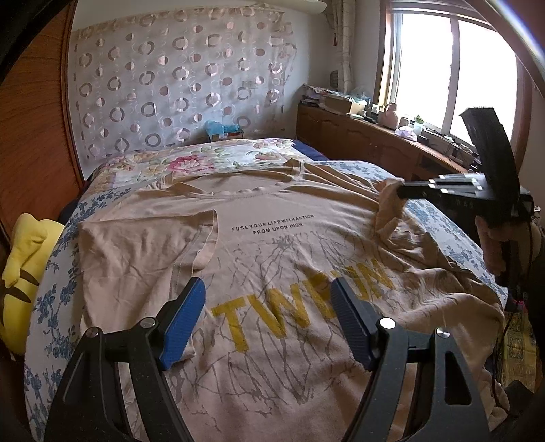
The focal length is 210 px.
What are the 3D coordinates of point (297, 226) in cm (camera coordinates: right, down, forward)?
(3.7, -0.3, 25.1)

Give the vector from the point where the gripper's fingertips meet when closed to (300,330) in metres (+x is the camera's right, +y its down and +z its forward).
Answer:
(0.026, 0.044, 0.017)

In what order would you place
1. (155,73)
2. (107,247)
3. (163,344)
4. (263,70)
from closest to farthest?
1. (163,344)
2. (107,247)
3. (155,73)
4. (263,70)

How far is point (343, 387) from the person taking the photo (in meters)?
0.109

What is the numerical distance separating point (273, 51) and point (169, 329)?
229.9 centimetres

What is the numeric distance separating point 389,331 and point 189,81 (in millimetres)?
2094

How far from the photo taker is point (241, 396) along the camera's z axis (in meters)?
0.104

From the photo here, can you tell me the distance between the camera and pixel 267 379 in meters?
0.115

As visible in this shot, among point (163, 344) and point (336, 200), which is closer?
point (163, 344)

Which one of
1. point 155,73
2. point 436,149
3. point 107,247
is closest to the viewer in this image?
point 107,247

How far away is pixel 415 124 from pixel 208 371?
6.038ft

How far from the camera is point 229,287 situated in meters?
0.176

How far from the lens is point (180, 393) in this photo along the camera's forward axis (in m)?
0.098

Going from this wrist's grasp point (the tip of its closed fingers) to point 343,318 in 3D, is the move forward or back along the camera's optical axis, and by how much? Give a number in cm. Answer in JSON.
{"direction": "back", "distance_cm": 4.2}

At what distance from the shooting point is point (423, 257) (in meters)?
0.215

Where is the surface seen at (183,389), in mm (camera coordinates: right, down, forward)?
(-55, 107, 101)

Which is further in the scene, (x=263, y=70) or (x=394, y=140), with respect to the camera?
(x=263, y=70)

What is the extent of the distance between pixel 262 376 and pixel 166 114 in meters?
2.060

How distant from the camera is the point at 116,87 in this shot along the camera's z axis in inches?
46.15

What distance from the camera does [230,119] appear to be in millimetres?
1849

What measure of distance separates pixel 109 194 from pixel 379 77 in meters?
2.179

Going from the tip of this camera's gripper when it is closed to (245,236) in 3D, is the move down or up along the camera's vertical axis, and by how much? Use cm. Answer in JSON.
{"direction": "up", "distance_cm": 2.7}

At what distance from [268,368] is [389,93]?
2230 mm

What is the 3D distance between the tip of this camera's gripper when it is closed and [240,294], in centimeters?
5.1

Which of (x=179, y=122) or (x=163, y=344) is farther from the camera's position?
(x=179, y=122)

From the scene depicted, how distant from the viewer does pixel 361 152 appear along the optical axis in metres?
1.478

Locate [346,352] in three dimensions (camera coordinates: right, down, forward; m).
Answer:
(0.060, 0.093, 0.131)
